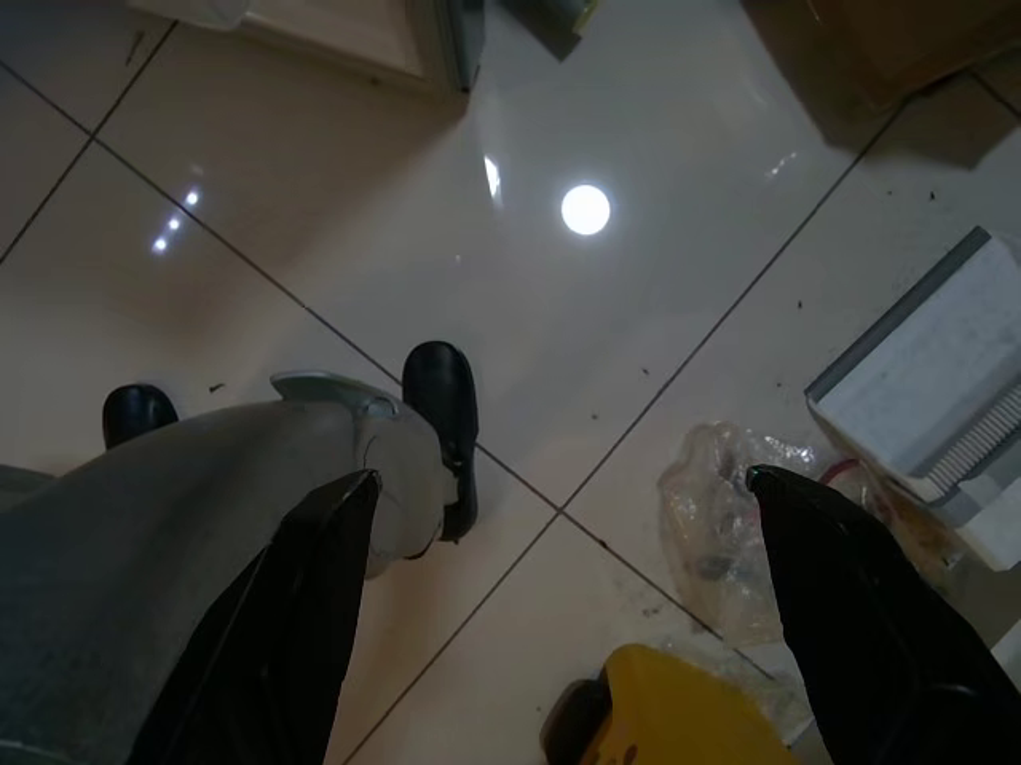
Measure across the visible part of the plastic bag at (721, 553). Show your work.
Actual size ~ 19.1 cm
Opposite edges: (703, 620), (754, 434)
Apparent size = sqrt((754 - 703)**2 + (620 - 434)**2) = 193 px
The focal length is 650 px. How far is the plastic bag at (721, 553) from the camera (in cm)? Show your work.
Distance from the camera = focal length * actual size / apparent size = 650 * 19.1 / 193 = 64.3 cm
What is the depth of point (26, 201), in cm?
59.2
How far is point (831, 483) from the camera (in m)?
0.59
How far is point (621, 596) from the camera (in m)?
0.63
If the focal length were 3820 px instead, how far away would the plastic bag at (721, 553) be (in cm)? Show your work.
Distance from the camera = focal length * actual size / apparent size = 3820 * 19.1 / 193 = 378.0 cm
